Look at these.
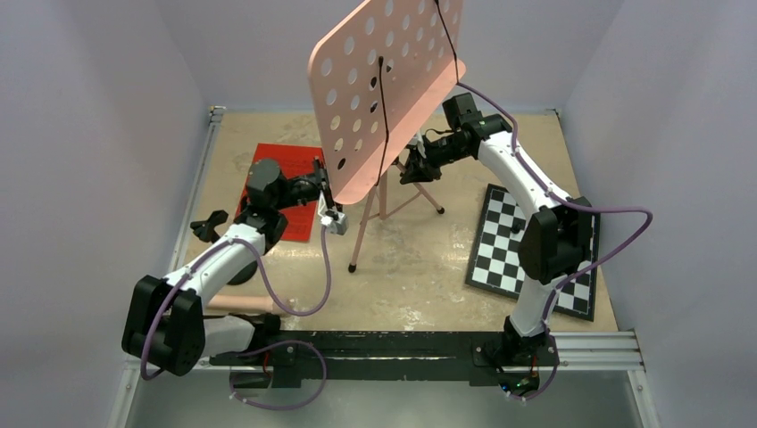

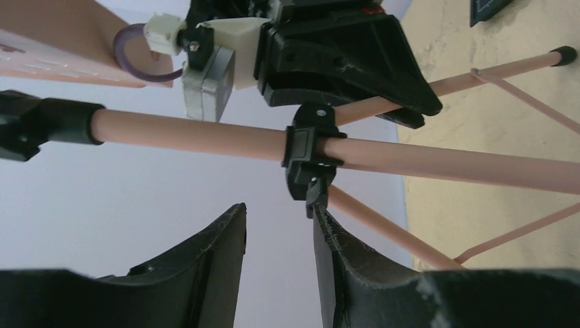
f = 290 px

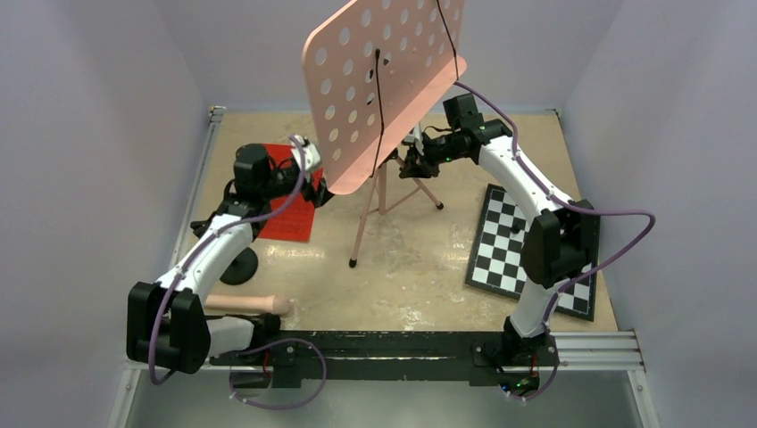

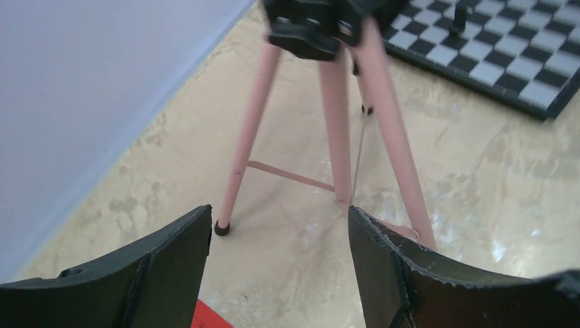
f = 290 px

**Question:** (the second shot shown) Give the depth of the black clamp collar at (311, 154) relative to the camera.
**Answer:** Around 0.155 m.

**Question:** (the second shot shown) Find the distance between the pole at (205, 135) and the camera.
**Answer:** I'd estimate 0.161 m.

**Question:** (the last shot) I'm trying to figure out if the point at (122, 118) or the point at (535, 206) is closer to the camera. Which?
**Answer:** The point at (535, 206), it seems.

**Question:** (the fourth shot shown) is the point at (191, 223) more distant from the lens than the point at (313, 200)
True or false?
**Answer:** False

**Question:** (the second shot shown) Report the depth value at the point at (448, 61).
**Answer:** Roughly 0.519 m.

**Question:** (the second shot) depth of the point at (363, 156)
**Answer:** It's 0.153 m away.

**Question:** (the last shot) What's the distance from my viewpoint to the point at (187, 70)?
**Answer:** That's 0.593 m.

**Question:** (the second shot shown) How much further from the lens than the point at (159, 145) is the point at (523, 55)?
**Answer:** I'd say 0.200 m.

